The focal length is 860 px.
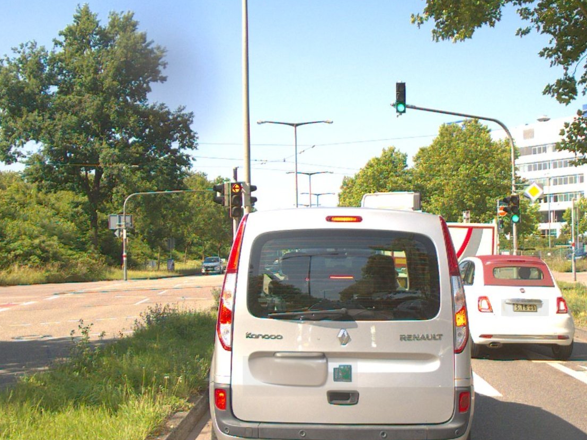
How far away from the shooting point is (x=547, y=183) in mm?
25155

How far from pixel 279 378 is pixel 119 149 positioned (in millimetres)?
65691

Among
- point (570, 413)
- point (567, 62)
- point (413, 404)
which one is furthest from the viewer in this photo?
point (567, 62)

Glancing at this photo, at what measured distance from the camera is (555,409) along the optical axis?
8415 millimetres

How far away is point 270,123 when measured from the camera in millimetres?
60040

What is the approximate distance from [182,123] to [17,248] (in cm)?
2797

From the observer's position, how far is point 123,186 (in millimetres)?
67103

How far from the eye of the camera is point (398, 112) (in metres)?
24.0

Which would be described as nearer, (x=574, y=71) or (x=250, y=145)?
(x=574, y=71)

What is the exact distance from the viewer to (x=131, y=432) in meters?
5.89

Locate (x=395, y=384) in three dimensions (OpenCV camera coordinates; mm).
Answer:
(638, 979, 5305)

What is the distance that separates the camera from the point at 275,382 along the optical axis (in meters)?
5.59

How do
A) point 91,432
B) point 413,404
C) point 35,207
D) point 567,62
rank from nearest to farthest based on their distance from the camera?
point 413,404 < point 91,432 < point 567,62 < point 35,207

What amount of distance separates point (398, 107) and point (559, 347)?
1246cm

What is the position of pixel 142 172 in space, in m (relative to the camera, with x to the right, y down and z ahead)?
(-12.37, -3.68, 70.64)

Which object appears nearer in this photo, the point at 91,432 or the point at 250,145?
the point at 91,432

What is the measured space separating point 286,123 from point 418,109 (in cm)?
3626

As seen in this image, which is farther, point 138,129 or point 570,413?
point 138,129

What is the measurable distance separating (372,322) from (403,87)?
18.9 meters

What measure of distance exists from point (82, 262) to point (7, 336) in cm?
4036

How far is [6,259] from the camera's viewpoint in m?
48.4

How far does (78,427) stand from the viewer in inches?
233

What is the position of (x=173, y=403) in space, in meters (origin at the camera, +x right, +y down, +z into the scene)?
(-1.04, 1.52, 7.44)
